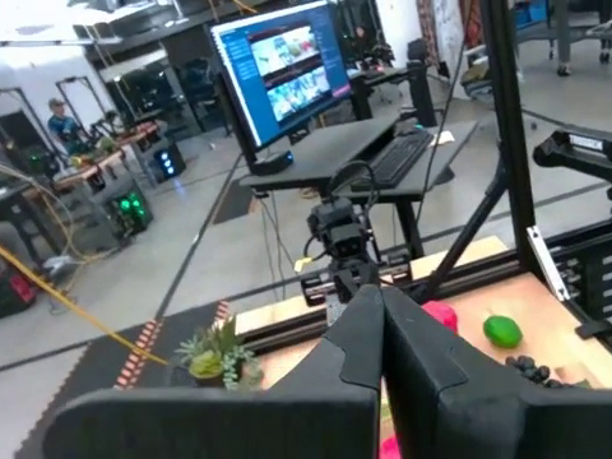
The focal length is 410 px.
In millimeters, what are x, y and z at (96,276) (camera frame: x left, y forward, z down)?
(2083, 4316, 468)

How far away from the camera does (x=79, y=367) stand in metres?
2.862

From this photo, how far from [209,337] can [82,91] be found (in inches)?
224.42

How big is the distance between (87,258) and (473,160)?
4.150 metres

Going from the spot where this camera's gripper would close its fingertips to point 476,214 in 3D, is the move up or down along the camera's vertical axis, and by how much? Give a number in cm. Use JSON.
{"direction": "up", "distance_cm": 4.9}

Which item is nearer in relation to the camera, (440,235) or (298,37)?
(298,37)

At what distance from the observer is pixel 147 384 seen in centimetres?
244.8

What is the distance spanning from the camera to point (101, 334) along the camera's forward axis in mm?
3179

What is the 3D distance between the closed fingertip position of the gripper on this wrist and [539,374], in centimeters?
59.4

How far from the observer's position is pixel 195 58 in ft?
18.546

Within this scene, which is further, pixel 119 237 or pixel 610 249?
pixel 119 237

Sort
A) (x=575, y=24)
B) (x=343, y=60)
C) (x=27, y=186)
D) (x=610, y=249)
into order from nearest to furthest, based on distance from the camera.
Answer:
(x=610, y=249)
(x=343, y=60)
(x=27, y=186)
(x=575, y=24)

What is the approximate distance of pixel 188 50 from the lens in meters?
5.620

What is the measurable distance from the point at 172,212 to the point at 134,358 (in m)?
2.909

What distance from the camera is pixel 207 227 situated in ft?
14.762

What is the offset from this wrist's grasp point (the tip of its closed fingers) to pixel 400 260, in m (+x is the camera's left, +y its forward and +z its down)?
(-0.137, 0.562, 0.031)

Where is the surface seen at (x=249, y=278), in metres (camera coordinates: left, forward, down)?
(0.414, 3.134, 0.367)

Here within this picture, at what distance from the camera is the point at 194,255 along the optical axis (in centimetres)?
390.7

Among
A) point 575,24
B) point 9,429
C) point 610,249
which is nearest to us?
point 610,249

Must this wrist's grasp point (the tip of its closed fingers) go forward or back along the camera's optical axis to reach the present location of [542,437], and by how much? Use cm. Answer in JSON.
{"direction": "back", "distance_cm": 7.5}

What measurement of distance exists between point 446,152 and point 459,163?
2530mm

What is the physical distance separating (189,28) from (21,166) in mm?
2631

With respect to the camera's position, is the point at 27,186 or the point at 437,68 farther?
the point at 437,68

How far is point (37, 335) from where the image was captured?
3.534 m

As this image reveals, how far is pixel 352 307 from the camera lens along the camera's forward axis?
0.283ft

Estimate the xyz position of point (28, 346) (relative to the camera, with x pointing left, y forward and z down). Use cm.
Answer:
(217.1, 343.0, 92.1)

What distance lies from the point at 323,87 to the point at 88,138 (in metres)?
4.691
